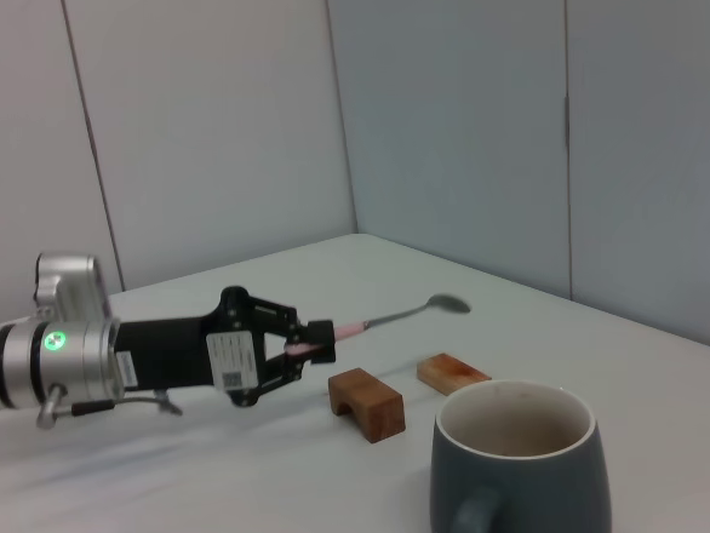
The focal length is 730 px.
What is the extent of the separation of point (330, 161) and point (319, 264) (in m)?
0.181

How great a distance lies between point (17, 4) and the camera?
825 mm

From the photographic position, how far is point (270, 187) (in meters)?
1.011

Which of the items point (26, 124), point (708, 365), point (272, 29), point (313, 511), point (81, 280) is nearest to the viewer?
point (313, 511)

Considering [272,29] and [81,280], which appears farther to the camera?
[272,29]

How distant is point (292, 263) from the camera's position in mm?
956

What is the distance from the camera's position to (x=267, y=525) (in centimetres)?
44.5

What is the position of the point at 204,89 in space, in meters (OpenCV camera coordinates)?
(-0.192, -0.226, 0.940)

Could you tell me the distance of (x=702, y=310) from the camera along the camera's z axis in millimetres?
611

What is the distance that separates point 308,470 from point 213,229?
55.0 centimetres

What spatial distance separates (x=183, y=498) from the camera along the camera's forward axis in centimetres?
48.0

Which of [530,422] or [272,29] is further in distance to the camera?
[272,29]

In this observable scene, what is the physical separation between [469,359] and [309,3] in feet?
1.879

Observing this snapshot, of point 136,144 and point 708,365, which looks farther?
point 136,144

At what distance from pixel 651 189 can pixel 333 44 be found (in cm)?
52.6

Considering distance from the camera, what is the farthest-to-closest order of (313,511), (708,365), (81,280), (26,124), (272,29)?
(272,29) > (26,124) > (708,365) > (81,280) > (313,511)

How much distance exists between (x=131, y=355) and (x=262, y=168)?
0.546 meters

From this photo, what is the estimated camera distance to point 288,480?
1.597 feet

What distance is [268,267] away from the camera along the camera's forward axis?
37.57 inches

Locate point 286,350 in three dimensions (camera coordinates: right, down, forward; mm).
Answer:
(-47, 58, 508)

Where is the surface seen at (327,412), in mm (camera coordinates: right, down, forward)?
(-21, 113, 568)

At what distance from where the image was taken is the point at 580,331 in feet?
2.190

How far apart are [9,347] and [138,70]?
0.515 m
